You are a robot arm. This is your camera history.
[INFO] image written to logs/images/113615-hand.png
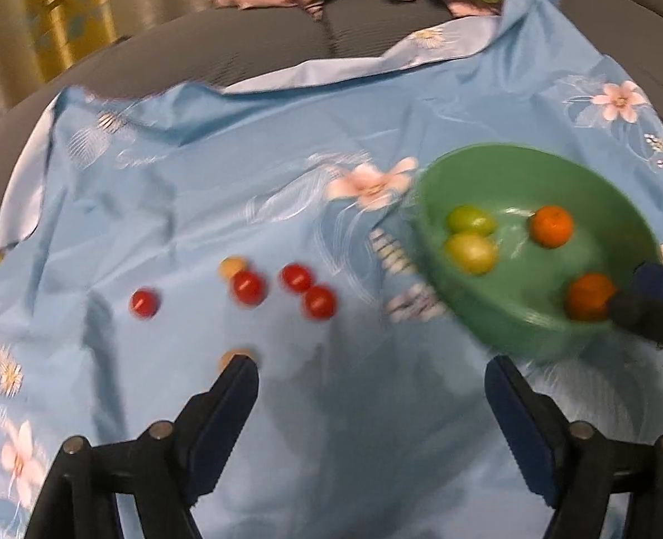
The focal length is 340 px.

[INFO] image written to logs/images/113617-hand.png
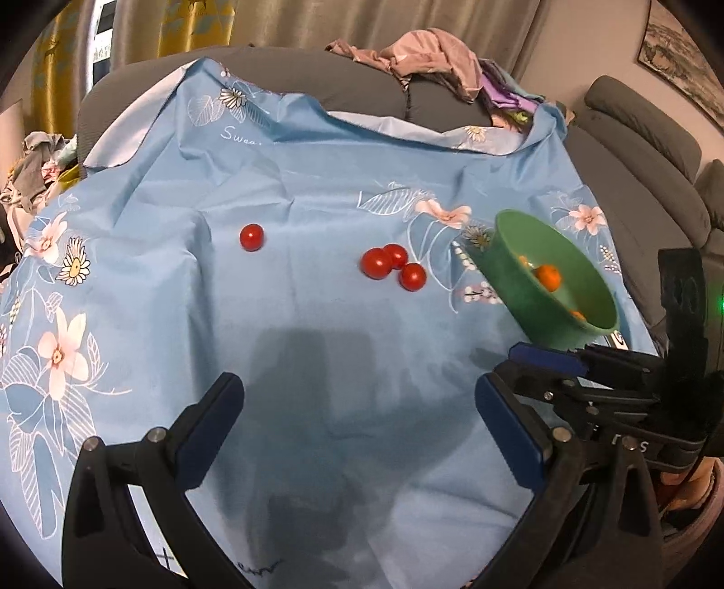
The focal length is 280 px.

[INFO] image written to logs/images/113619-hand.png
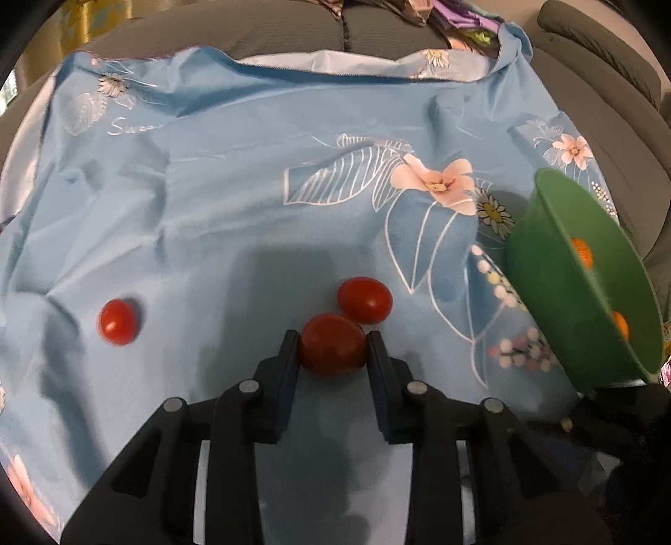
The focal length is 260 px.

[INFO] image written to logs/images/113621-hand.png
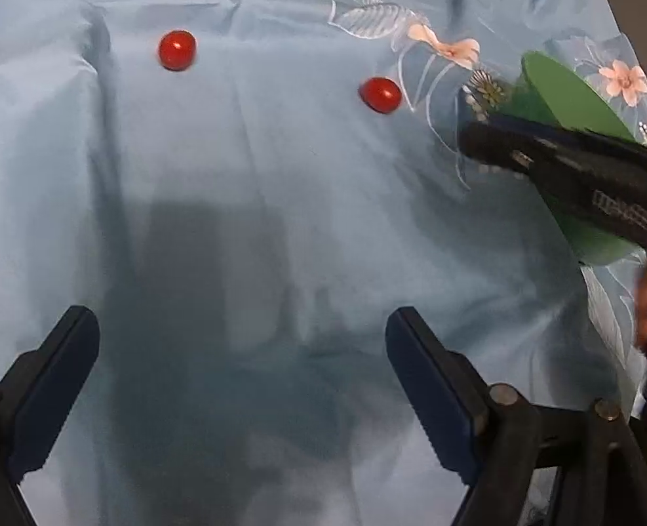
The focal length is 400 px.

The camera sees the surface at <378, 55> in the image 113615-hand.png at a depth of 537 mm.
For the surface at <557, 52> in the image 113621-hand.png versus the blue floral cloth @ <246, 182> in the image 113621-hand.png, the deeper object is the surface at <557, 52> in the image 113621-hand.png.
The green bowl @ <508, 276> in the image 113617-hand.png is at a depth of 250 mm.
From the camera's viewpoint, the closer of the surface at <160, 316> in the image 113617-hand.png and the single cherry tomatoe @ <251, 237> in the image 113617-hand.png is the surface at <160, 316> in the image 113617-hand.png.
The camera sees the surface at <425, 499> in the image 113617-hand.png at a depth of 143 mm.
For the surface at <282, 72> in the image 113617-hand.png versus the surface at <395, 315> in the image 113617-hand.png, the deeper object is the surface at <282, 72> in the image 113617-hand.png.
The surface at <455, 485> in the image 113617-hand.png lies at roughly 157 mm from the camera.
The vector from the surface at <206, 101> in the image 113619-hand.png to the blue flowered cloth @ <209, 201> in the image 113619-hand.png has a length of 270 mm.
